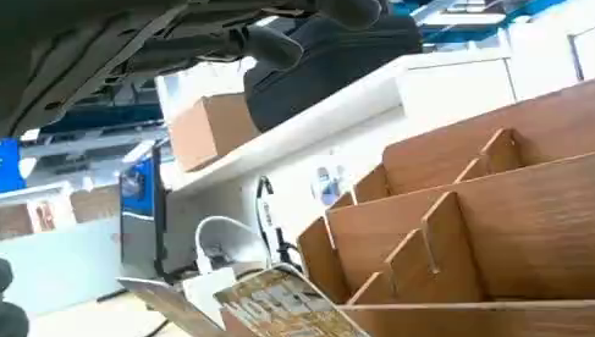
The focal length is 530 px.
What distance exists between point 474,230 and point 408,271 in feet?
0.12

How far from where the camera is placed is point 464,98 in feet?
2.01

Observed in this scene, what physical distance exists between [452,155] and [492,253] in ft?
0.27

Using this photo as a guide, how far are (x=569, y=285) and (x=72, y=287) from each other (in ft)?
5.12

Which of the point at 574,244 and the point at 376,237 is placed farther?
the point at 376,237

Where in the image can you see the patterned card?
[317,331]

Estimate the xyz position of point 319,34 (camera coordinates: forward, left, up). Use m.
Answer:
(0.721, -0.032, 0.179)

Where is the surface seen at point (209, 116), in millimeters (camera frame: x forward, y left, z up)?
(1036, 161, 96)

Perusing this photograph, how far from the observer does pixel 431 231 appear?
0.21 m

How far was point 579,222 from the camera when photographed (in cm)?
17.5

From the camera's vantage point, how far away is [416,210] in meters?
0.24

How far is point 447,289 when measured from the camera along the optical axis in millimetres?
206

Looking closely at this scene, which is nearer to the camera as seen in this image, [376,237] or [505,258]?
[505,258]

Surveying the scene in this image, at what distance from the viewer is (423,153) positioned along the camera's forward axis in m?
0.30

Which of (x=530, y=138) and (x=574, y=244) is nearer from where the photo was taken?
(x=574, y=244)

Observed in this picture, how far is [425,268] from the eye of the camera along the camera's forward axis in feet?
0.67

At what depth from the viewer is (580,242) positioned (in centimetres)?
17.6

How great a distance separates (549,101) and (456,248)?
0.08m
